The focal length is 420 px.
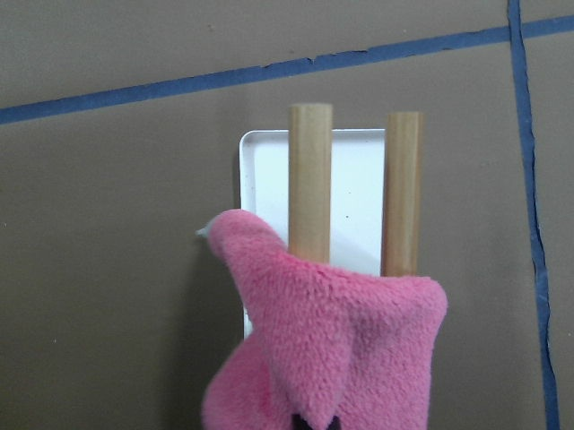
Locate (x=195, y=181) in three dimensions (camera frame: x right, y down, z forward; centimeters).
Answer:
(-6.1, -2.4, 27.5)

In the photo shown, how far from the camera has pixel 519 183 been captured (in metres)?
0.280

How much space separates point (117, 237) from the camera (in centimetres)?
27.9

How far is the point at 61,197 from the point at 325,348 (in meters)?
0.227

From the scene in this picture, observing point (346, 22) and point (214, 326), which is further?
point (214, 326)

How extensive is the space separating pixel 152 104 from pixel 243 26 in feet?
0.250

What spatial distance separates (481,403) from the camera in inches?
11.72

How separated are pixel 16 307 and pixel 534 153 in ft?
1.194

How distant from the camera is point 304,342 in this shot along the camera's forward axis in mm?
125

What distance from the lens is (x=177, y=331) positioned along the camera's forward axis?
287 millimetres

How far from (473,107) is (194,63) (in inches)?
7.22

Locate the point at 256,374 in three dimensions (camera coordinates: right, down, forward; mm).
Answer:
(-11, 56, 148)

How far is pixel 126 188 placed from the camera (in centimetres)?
27.5

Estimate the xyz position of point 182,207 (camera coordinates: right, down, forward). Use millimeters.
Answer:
(-70, -7, 277)

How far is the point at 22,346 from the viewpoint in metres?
0.286

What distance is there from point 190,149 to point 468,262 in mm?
203

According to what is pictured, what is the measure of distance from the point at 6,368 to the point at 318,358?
269 mm

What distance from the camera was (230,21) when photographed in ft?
0.867

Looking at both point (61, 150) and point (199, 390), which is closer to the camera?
point (61, 150)

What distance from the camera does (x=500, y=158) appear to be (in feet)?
0.911
